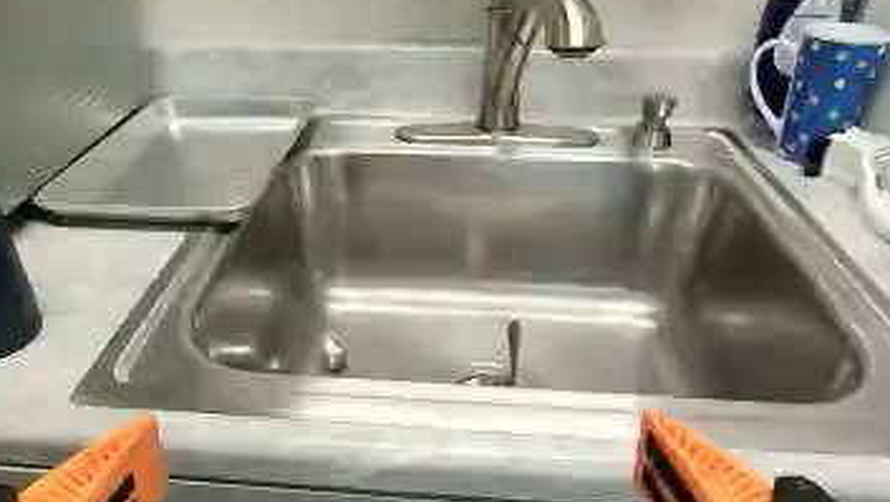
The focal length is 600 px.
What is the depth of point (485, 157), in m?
0.760
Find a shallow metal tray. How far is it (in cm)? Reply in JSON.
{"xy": [187, 160], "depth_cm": 74.6}
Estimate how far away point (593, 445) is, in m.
0.392
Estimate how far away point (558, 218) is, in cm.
78.7
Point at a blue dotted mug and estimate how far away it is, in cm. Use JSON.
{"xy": [843, 54], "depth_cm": 64.0}
